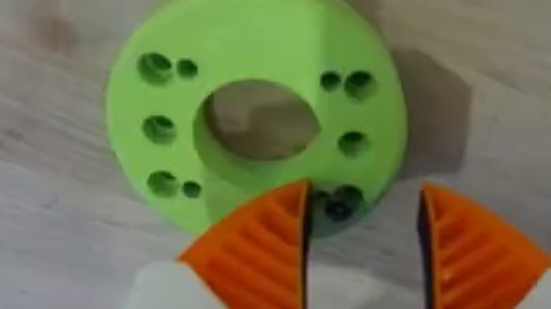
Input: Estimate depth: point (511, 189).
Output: 211 millimeters
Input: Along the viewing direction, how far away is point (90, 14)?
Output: 193 millimeters
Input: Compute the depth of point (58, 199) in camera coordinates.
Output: 228 millimeters
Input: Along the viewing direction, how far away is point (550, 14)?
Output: 180 millimeters
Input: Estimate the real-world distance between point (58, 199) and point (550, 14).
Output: 174 millimeters
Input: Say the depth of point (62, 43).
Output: 199 millimeters
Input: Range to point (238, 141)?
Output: 208 millimeters
